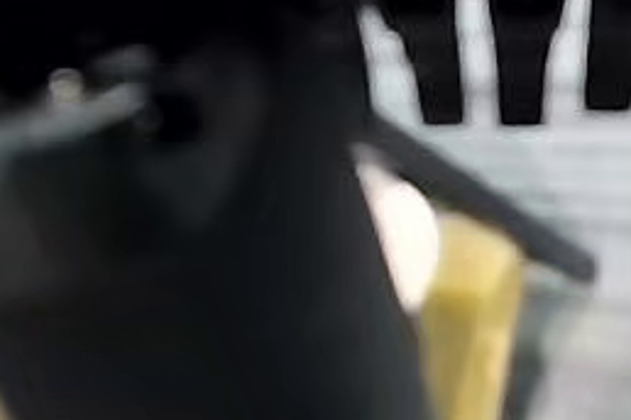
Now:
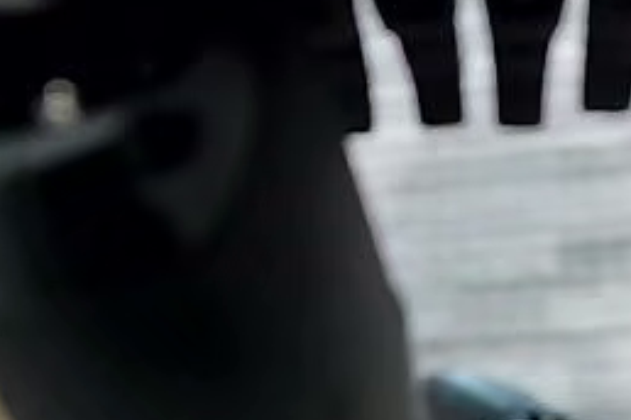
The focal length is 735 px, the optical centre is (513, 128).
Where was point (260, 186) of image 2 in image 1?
on the gripper
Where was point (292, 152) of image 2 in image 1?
on the gripper
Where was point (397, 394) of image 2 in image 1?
on the gripper
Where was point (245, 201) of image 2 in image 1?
on the gripper
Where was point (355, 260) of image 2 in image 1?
on the gripper
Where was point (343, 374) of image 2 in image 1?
on the gripper
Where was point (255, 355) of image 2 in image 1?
on the gripper
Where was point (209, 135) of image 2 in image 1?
on the gripper
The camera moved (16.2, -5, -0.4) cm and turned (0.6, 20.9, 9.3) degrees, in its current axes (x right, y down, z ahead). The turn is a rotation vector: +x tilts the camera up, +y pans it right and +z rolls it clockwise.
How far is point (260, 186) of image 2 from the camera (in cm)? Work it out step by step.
Same point in image 1: it moves with the camera, so can't triangulate
Depth ~ 6.4 cm
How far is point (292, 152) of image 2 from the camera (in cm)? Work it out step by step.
Same point in image 1: it moves with the camera, so can't triangulate
Depth ~ 6.6 cm
